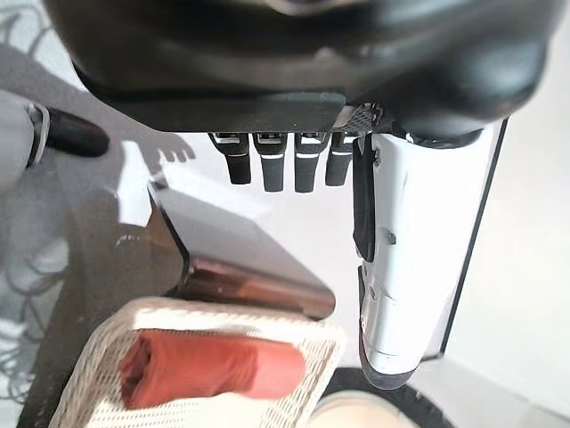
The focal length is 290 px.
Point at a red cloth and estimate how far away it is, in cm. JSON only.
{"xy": [209, 369], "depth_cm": 30.7}
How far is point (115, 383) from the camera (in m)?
0.281
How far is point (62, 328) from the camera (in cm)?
54.2
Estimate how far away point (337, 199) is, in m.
0.924
